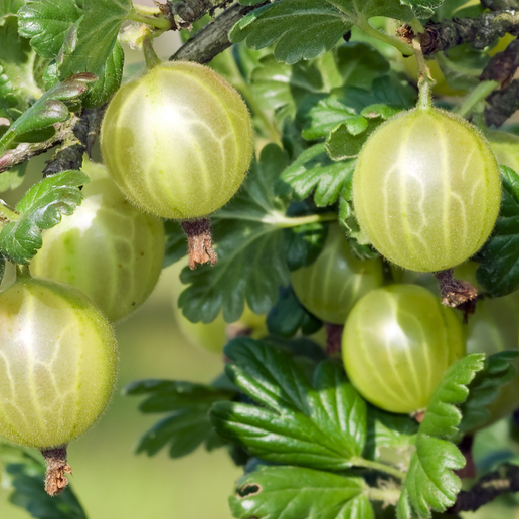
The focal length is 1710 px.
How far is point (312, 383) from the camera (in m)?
0.25
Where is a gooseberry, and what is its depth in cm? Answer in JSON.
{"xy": [37, 363], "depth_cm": 20.6}
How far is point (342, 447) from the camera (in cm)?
24.6
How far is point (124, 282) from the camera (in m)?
0.23
